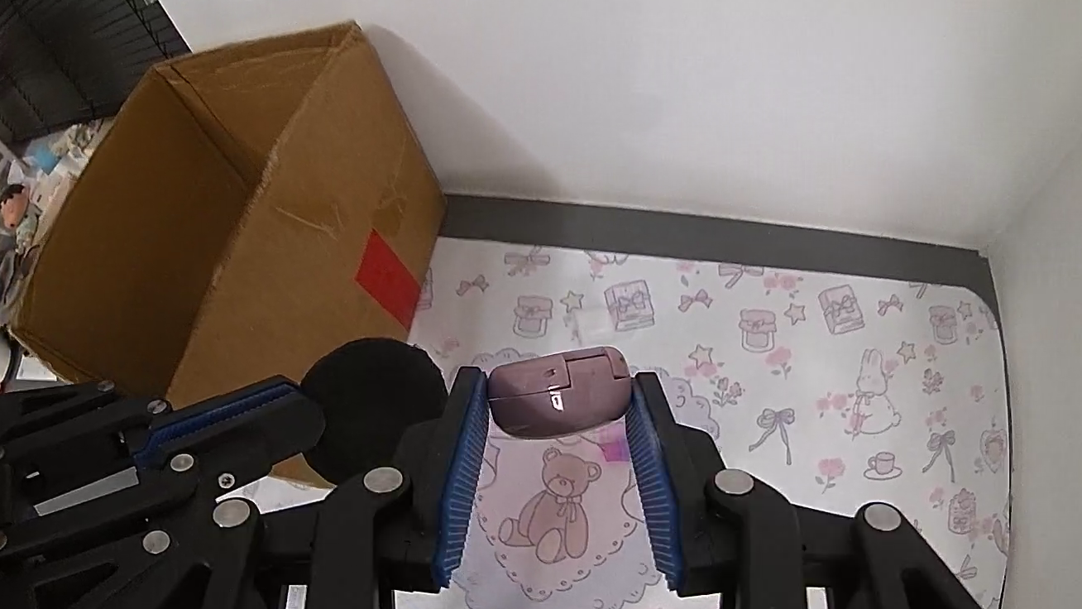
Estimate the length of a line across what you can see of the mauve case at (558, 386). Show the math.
Real size ≈ 1.9 cm
Edges: (552, 354), (568, 433)
Apparent size = √((568 - 552)² + (433 - 354)²) = 81 px
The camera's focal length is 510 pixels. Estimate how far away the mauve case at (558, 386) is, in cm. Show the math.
Depth = focal length · real size / apparent size = 510 · 1.9 / 81 = 12.0 cm
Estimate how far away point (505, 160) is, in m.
0.450
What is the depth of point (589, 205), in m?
0.479
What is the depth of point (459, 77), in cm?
36.9
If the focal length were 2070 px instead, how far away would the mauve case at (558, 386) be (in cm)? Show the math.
Depth = focal length · real size / apparent size = 2070 · 1.9 / 81 = 48.6 cm
